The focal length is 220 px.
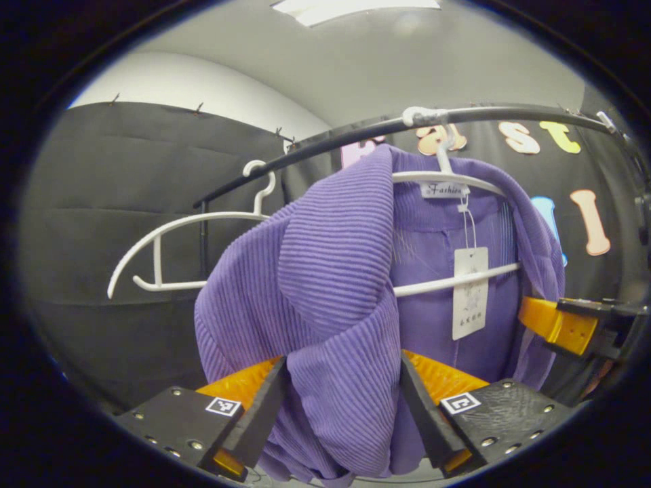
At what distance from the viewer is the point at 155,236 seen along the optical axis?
0.173 m

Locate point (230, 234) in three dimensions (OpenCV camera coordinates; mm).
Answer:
(-451, -54, 964)

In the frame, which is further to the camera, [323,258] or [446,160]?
[446,160]

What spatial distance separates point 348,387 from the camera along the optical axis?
0.270ft

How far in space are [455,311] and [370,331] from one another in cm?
12.0

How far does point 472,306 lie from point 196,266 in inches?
37.53

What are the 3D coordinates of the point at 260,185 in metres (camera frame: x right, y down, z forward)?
(-0.369, -0.377, 1.151)

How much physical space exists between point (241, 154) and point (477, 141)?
1219 mm

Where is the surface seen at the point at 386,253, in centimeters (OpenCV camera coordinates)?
(3.1, 0.5, 10.5)

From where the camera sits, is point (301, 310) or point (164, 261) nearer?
point (301, 310)

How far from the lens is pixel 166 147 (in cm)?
75.4

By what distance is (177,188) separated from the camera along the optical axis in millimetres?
797

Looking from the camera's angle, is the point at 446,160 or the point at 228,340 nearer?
the point at 228,340

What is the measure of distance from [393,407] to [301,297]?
0.305 ft

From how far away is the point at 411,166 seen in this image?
16.7 cm

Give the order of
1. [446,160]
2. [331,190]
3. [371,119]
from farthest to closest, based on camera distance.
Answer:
[371,119] > [446,160] > [331,190]

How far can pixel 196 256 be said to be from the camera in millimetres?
825

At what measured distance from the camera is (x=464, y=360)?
0.160 m

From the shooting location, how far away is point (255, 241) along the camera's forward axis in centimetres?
13.0

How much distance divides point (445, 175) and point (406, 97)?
2640mm

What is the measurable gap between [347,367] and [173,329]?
939 millimetres

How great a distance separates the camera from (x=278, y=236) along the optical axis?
130 mm

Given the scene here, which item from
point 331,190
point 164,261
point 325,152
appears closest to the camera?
point 331,190
